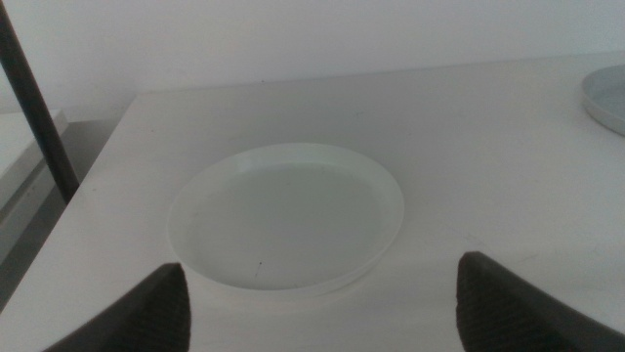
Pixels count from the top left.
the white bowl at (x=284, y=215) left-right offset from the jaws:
left 2.7 cm
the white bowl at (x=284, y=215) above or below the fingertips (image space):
above
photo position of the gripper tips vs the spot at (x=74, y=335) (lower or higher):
higher
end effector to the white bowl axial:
23.1 cm
